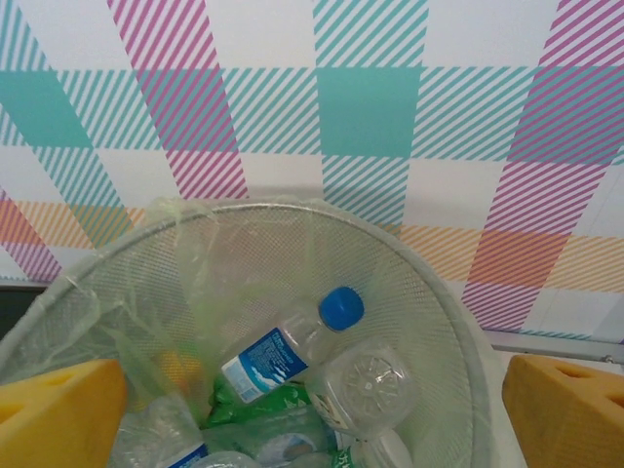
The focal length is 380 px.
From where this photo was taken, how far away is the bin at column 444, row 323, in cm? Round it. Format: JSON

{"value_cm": 23}

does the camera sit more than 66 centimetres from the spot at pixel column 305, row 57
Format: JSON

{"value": false}

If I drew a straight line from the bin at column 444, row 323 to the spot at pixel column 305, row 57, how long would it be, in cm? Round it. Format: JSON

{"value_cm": 24}

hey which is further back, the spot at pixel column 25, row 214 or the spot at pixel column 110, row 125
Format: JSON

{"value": "spot at pixel column 25, row 214"}

